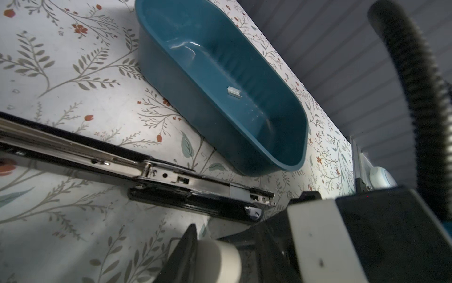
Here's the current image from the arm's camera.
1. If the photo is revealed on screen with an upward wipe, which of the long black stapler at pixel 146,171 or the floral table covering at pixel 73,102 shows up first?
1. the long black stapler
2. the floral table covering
1
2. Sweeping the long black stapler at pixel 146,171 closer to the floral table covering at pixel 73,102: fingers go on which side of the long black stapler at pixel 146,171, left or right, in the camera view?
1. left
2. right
2
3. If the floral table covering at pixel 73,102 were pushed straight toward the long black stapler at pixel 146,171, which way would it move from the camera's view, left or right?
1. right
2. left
1
